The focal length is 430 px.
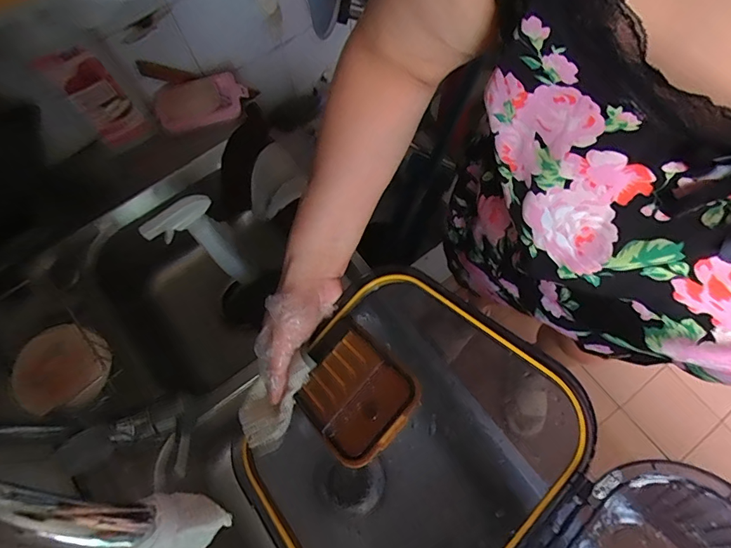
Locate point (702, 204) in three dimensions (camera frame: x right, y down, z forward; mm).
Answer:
(168, -35, 213)

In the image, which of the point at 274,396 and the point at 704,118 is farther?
the point at 274,396

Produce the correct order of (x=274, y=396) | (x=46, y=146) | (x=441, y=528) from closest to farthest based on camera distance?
(x=274, y=396) → (x=46, y=146) → (x=441, y=528)

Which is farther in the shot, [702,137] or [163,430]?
[163,430]

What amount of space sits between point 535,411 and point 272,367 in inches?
42.26

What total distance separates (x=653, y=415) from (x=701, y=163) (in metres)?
1.380

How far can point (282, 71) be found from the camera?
0.868m

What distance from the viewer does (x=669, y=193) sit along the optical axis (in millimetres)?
223

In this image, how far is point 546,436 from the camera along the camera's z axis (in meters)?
1.200

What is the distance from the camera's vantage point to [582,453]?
27.9 centimetres

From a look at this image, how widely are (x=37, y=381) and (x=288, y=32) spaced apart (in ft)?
2.210

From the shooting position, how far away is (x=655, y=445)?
1.261 metres

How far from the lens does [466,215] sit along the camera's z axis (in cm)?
65.6

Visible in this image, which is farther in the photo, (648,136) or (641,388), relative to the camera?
(641,388)

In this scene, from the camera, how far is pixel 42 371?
1.476 feet

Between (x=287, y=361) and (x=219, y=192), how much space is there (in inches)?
17.91

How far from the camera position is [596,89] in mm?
205

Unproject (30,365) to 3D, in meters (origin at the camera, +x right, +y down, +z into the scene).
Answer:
(-0.351, 0.096, 0.448)

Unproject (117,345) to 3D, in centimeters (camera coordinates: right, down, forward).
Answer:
(-37.9, 10.9, 65.2)

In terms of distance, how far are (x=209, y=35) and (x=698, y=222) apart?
0.788 metres

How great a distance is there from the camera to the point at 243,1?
70.0cm

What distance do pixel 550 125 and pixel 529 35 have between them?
5.7 centimetres

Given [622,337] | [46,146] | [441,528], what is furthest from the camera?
[441,528]
